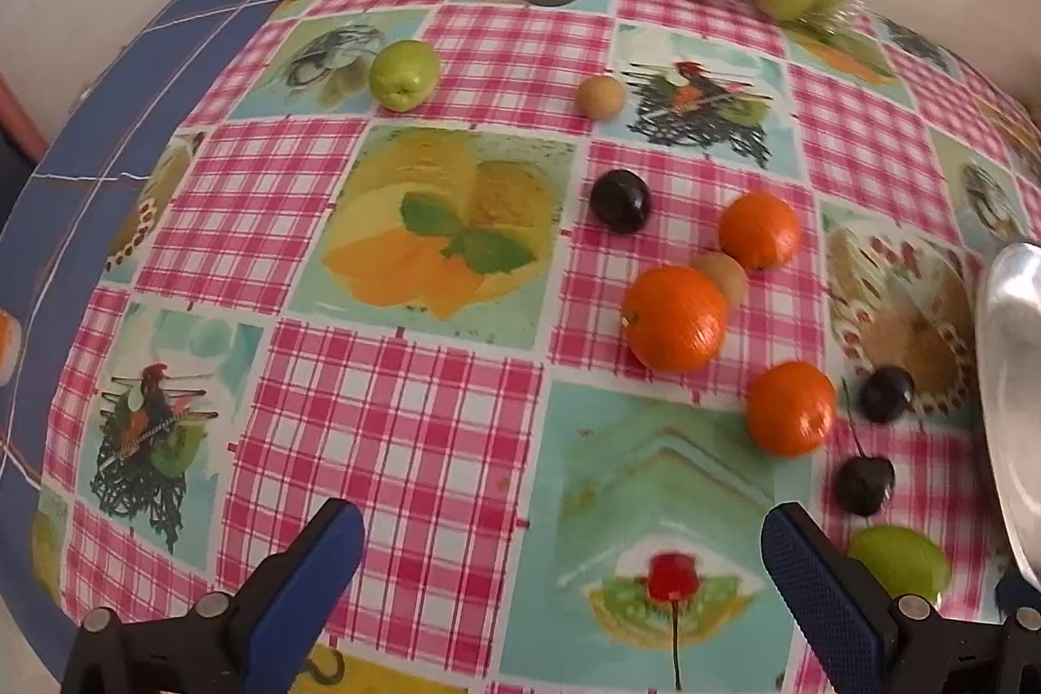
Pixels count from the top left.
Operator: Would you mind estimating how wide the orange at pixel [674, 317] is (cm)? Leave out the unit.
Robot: 3.8
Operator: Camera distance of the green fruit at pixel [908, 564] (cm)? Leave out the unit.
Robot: 13.5
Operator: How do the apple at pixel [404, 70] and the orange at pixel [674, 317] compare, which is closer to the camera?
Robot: orange
